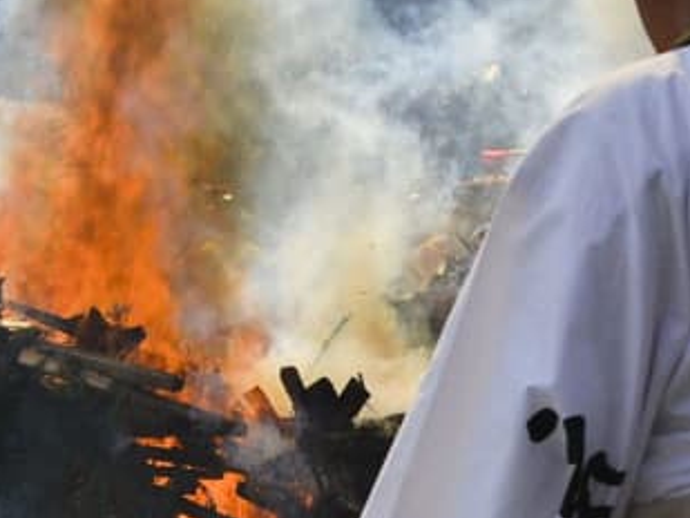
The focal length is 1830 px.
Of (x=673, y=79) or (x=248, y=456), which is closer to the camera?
(x=673, y=79)

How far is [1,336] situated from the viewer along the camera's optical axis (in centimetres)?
514

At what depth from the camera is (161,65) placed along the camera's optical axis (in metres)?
6.40

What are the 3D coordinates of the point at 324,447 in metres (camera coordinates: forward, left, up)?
(4.79, 0.05, -0.49)

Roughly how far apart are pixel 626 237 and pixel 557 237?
0.27ft

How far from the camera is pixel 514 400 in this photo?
7.12ft

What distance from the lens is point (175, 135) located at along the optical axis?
20.8 feet

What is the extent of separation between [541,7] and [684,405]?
12.8 m

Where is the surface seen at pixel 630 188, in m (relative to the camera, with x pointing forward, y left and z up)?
(2.19, -0.33, 0.08)

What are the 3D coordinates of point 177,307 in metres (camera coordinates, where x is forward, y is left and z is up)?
(6.03, 0.55, -0.16)

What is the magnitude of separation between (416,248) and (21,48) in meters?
2.56

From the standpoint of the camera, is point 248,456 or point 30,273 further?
point 30,273

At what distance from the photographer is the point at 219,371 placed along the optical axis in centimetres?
541

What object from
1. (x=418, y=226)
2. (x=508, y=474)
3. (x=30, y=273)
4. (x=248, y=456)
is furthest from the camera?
(x=418, y=226)

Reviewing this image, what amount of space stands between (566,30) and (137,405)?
9737 millimetres

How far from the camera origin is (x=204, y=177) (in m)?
6.46

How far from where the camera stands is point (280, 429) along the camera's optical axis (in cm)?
483

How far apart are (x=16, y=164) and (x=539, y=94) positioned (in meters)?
8.24

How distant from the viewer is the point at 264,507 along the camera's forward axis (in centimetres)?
482

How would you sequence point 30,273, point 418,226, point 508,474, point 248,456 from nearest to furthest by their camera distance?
point 508,474 < point 248,456 < point 30,273 < point 418,226

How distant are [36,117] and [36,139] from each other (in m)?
0.10

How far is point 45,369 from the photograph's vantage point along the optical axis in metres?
5.01
